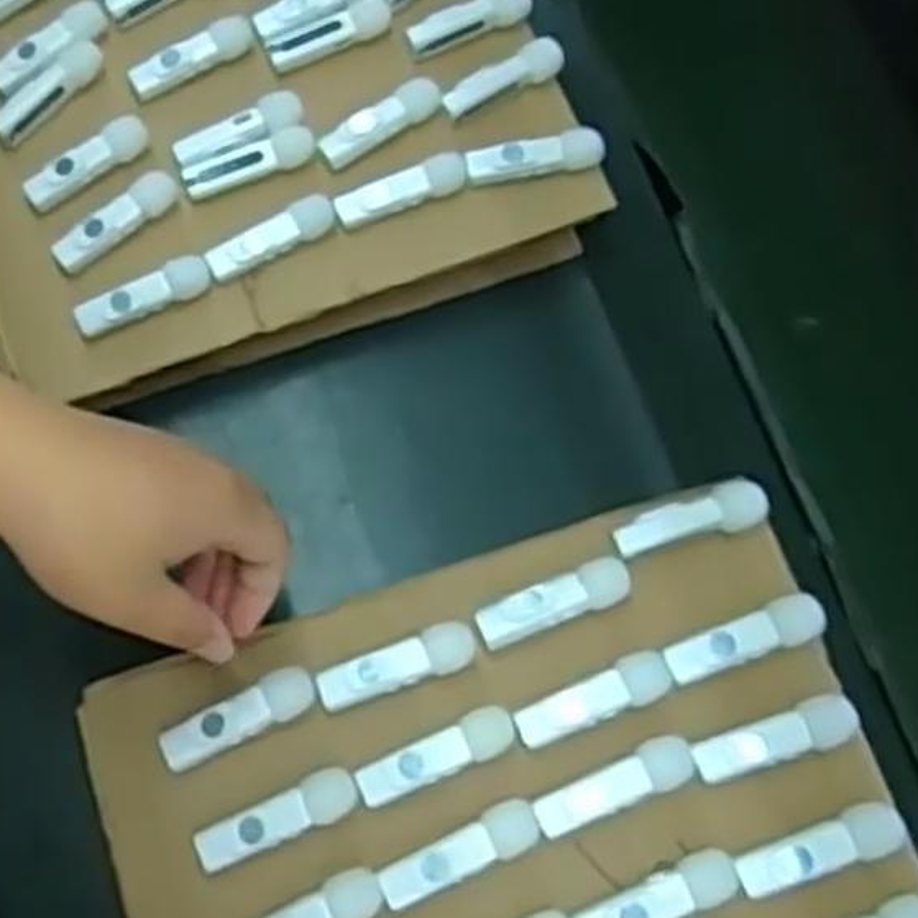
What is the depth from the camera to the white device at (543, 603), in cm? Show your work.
Edges: (479, 634), (629, 572)
Real size across the view ≈ 6.6 cm
Size in the image = √((629 - 479)² + (634 - 572)²) = 162 px
Focal length ≈ 1270 px
Distance from the camera = focal length × real size / size in the image = 1270 × 6.6 / 162 = 51.7 cm
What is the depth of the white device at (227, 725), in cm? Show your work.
Edges: (161, 753), (312, 680)
Real size across the view ≈ 6.7 cm
Size in the image = √((312 - 161)² + (753 - 680)²) = 168 px
Distance from the camera = focal length × real size / size in the image = 1270 × 6.7 / 168 = 50.6 cm
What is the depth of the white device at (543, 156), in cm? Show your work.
Edges: (466, 172), (604, 143)
Real size across the view ≈ 6.8 cm
Size in the image = √((604 - 466)² + (172 - 143)²) = 141 px
Distance from the camera = focal length × real size / size in the image = 1270 × 6.8 / 141 = 61.2 cm
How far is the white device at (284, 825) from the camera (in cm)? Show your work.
Edges: (198, 861), (355, 783)
Real size across the view ≈ 6.8 cm
Size in the image = √((355 - 198)² + (861 - 783)²) = 175 px
Distance from the camera = focal length × real size / size in the image = 1270 × 6.8 / 175 = 49.3 cm
